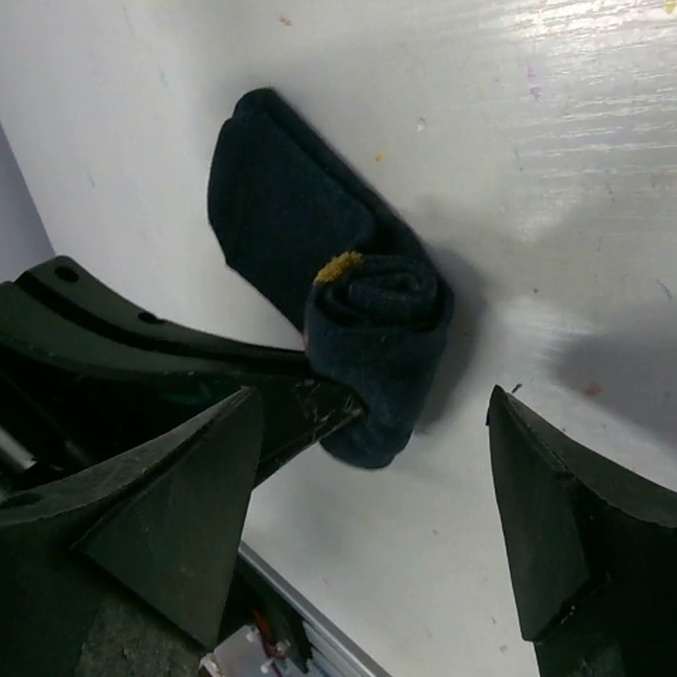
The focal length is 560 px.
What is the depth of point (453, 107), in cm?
14.3
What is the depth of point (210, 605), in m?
0.110
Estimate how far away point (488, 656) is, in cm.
24.4
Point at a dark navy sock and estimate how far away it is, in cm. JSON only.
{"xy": [287, 198], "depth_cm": 20.3}
